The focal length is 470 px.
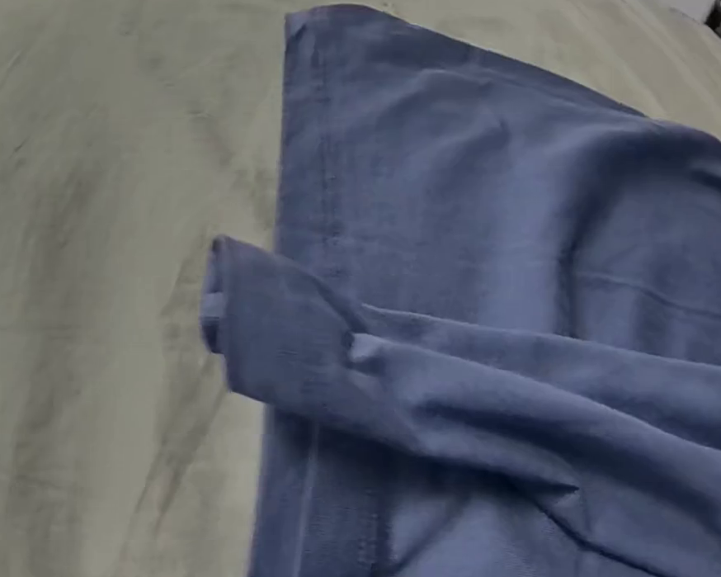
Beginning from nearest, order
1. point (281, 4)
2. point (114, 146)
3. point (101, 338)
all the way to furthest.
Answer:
1. point (101, 338)
2. point (114, 146)
3. point (281, 4)

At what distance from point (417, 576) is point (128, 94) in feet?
0.71

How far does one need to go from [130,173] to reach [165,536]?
0.12m

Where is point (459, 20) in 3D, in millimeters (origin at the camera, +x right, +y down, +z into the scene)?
(75, -179, 289)

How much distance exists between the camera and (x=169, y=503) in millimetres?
93

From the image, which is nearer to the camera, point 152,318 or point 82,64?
point 152,318

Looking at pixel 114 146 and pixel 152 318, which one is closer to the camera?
pixel 152 318

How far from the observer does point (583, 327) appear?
19.7 cm

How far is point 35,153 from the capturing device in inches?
5.82

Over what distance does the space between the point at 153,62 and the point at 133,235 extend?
11.2cm

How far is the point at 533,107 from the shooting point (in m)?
0.26

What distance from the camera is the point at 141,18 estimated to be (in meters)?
0.22

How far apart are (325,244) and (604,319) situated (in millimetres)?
137

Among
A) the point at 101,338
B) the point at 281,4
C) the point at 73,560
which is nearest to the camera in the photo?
the point at 73,560

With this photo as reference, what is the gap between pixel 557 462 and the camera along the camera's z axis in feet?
0.52

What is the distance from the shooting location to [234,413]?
0.11 metres

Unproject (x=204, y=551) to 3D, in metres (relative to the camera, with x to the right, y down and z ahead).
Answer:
(-0.033, 0.059, 0.090)

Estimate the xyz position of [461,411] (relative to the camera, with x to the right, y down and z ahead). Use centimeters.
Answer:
(3.4, 3.9, 15.1)

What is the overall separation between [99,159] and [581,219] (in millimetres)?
184

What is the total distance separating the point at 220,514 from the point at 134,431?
0.03m

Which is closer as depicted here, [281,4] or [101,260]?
[101,260]

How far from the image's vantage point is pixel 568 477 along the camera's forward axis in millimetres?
157

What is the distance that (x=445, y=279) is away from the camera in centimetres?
19.2
